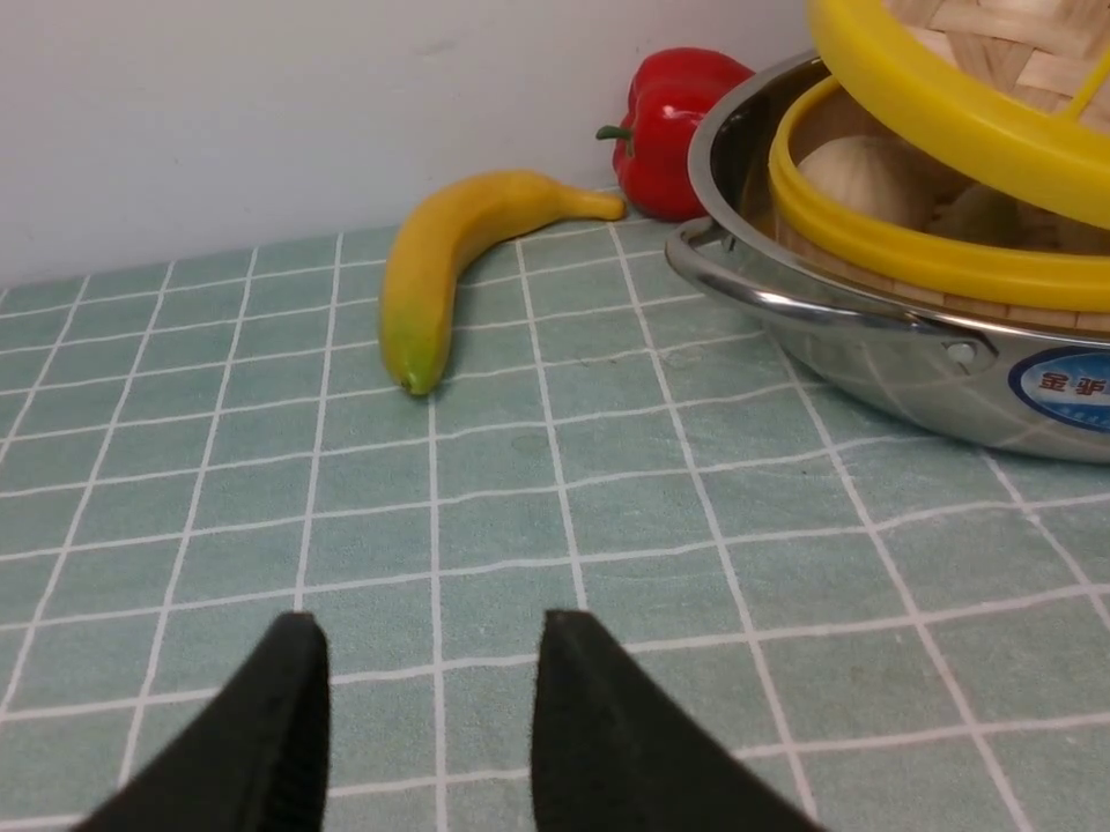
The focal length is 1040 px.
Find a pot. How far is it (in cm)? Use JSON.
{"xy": [1003, 385], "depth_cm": 31.1}
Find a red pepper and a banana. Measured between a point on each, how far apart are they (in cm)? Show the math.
Red pepper: pixel (689, 76), depth ≈ 48.2 cm
Banana: pixel (494, 206), depth ≈ 50.1 cm
Difference in the image plane ≈ 10.4 cm
Depth difference = 50.1 − 48.2 = 1.9 cm
Total distance = √(difference in the image plane² + depth difference²) = √(10.4² + 1.9²) = 10.6 cm
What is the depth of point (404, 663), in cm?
31.7
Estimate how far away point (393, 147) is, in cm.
53.2
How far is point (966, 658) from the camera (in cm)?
29.0
